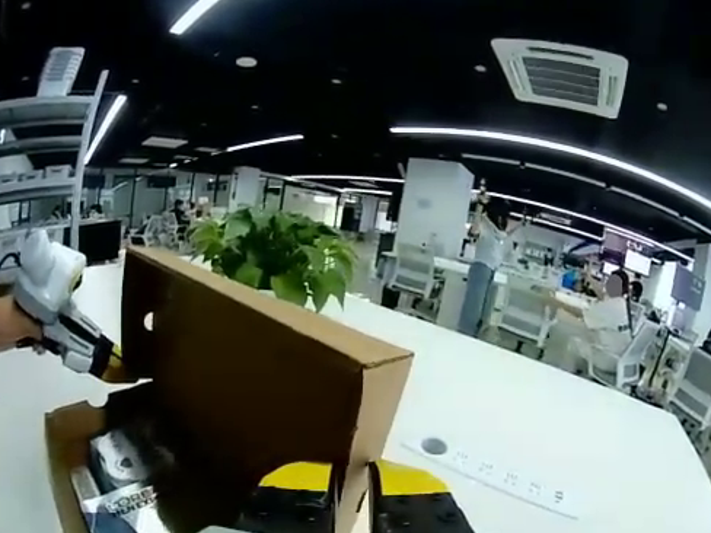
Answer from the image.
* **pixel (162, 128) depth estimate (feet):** 14.4
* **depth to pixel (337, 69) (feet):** 9.2
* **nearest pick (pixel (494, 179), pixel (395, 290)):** pixel (395, 290)
